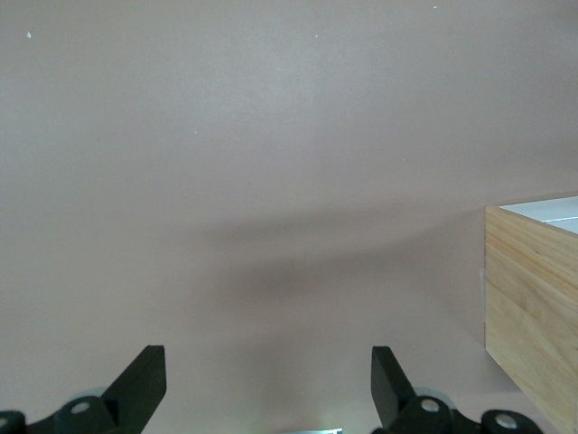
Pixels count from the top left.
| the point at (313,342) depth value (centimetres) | 60 |
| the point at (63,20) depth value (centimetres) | 48 |
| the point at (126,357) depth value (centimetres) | 61 |
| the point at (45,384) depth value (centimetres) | 62 |
